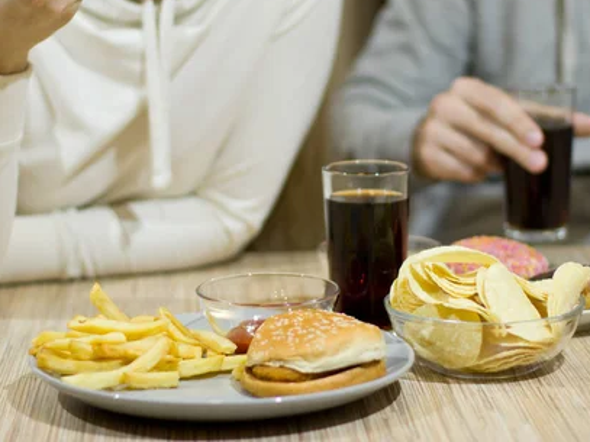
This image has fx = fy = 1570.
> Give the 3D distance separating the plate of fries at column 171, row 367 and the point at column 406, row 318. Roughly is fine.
My estimate is 0.17 metres.
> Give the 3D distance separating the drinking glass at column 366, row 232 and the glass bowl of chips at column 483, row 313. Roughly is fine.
My estimate is 0.17 metres.
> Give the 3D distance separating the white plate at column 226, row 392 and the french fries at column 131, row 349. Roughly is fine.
My estimate is 0.07 metres.
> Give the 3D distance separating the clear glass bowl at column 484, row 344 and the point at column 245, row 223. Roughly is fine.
My estimate is 0.52 metres.
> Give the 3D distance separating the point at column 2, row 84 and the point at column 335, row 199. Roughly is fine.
My estimate is 0.29 metres.
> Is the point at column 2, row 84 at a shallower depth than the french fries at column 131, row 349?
no
